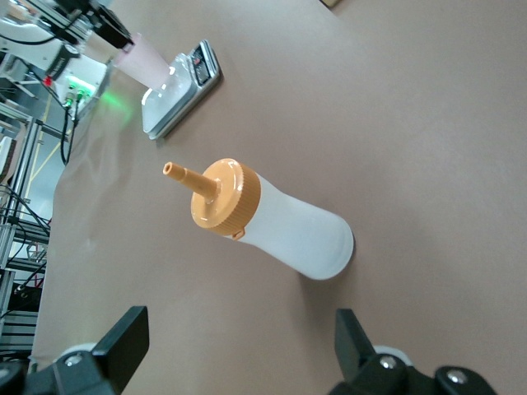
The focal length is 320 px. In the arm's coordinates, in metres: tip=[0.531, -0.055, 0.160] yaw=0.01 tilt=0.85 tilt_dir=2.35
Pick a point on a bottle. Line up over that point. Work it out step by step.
Bottle: pixel (280, 226)
Going straight down, the gripper lands at: (366, 327)
Offset right in the picture ≈ -0.013 m
Offset up in the picture ≈ 0.067 m
Picture right, in the arm's axes = (cos(yaw), sin(yaw)) = (cos(0.01), sin(0.01)) = (1.000, 0.010)
Picture up, in the arm's axes = (-sin(yaw), cos(yaw)) = (-0.010, 1.000)
Move = offset right × picture right + offset up × picture up = -0.013 × (1.000, 0.010) + 0.067 × (-0.010, 1.000) = (-0.014, 0.067) m
New position = tip + move = (0.531, -0.055) + (-0.014, 0.067) = (0.517, 0.012) m
Length of the move = √((-0.014)² + 0.067²) = 0.068 m
Already lined up (within 0.02 m)? 0.068 ≥ 0.02, so no
